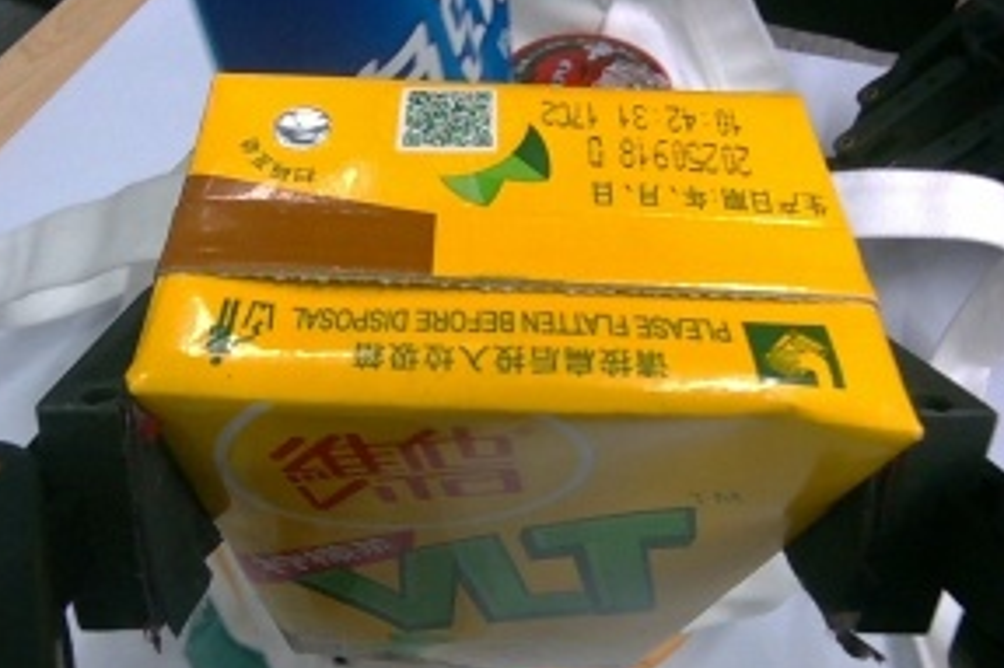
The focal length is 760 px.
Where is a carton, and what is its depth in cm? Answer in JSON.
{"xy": [505, 400], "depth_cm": 6.4}
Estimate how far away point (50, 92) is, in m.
0.442
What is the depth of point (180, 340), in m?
0.067
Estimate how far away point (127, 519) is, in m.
0.069
